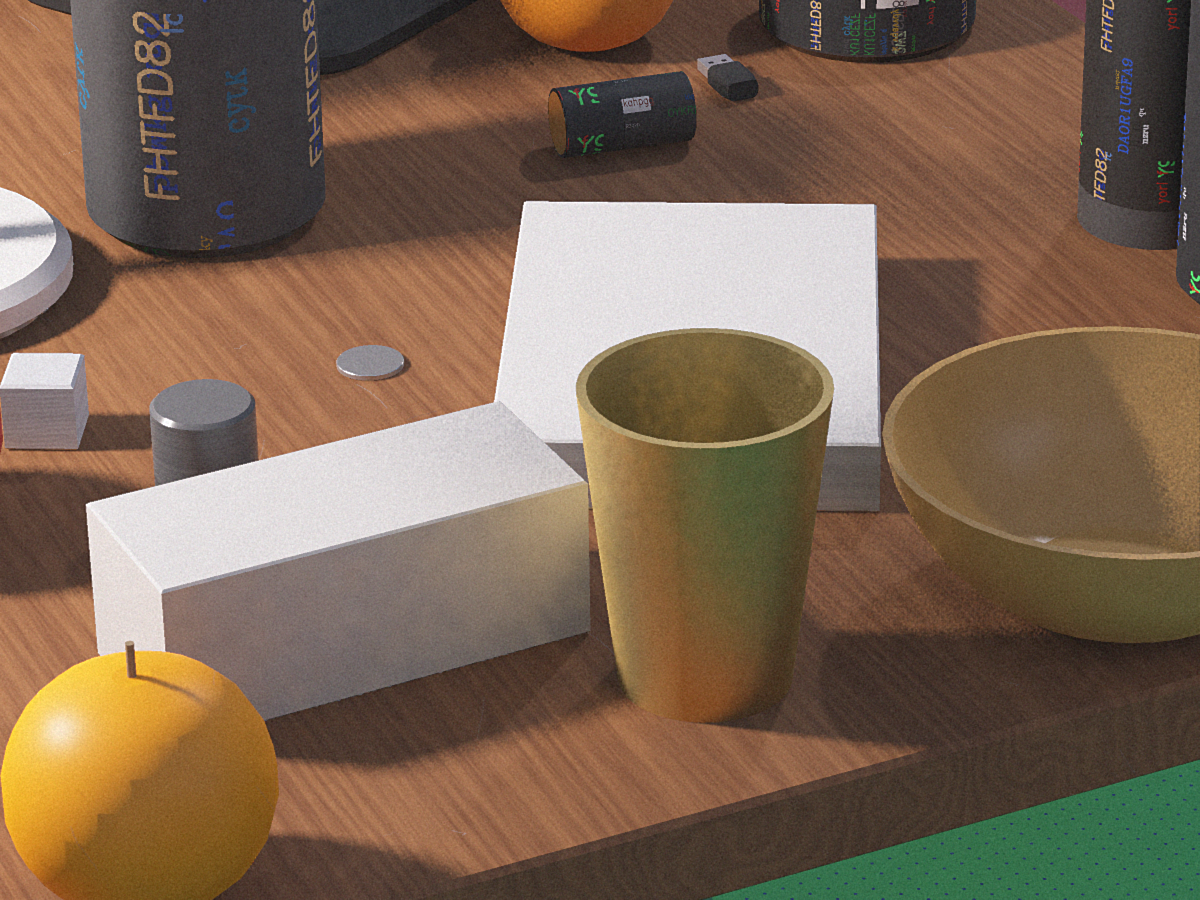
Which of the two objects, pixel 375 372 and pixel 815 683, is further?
pixel 375 372

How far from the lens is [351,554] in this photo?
123.8cm

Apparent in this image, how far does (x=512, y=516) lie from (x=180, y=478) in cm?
13.1

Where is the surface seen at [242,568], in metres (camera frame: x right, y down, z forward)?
(-0.101, 0.034, 1.224)

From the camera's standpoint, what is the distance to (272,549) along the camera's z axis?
1233mm

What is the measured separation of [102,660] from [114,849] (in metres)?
0.056

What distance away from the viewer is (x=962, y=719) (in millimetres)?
1246

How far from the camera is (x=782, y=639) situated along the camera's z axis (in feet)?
4.073

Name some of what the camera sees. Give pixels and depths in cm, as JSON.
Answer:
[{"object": "cup", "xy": [705, 512], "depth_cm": 120.3}, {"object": "coin", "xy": [370, 362], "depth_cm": 144.3}]

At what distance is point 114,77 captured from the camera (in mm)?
1490

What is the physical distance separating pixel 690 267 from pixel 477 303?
8.1cm

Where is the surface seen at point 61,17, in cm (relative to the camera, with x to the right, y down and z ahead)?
(-21.4, -17.2, 171.4)

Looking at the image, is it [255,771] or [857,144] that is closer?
[255,771]

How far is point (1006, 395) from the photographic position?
52.88 inches

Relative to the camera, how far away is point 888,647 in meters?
1.281

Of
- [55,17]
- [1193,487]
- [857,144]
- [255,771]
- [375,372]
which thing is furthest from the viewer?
[55,17]

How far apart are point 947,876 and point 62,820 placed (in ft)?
5.683

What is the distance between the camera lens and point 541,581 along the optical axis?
1274 millimetres
